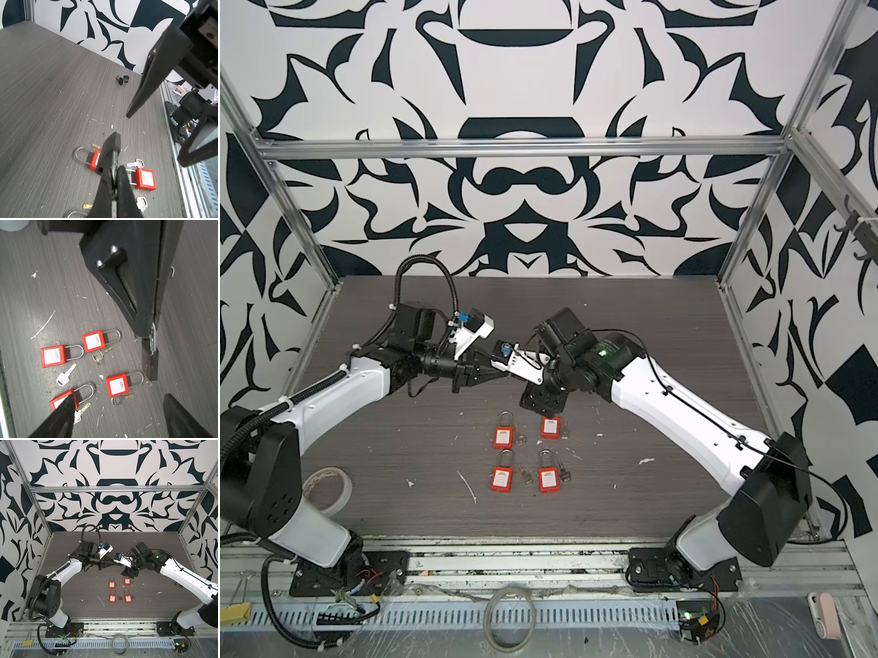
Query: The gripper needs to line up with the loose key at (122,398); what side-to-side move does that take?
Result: Right by 7 mm.
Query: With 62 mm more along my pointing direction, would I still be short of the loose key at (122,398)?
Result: Yes.
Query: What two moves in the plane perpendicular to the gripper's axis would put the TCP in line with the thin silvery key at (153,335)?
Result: Right by 29 mm, up by 36 mm.
